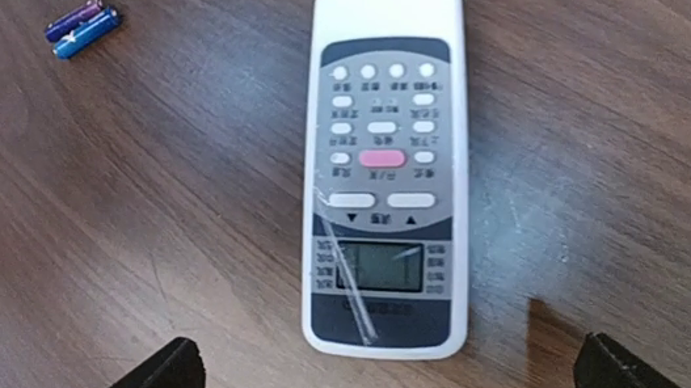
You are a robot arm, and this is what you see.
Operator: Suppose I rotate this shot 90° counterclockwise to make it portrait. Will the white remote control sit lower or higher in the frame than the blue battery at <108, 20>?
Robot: higher
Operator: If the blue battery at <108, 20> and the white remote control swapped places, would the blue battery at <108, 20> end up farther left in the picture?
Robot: no
